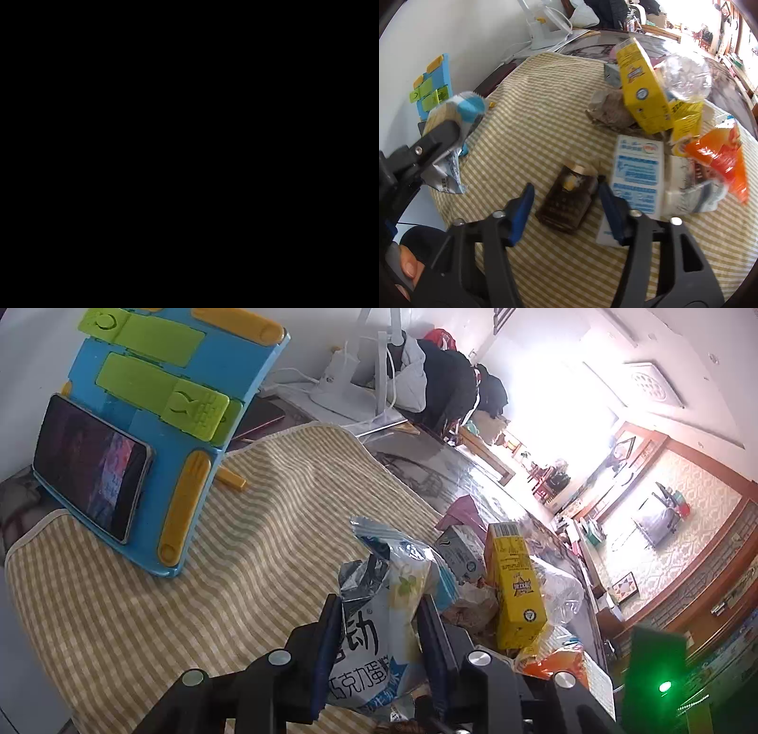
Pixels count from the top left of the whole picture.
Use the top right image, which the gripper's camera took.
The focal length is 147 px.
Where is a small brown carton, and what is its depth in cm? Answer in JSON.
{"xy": [566, 201], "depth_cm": 14.4}
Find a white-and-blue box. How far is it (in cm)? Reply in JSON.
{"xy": [637, 175], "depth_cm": 12.0}
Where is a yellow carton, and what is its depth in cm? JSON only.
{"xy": [642, 87], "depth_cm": 10.7}
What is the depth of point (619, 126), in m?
0.174
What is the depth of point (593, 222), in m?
0.139
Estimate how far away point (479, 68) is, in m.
0.377
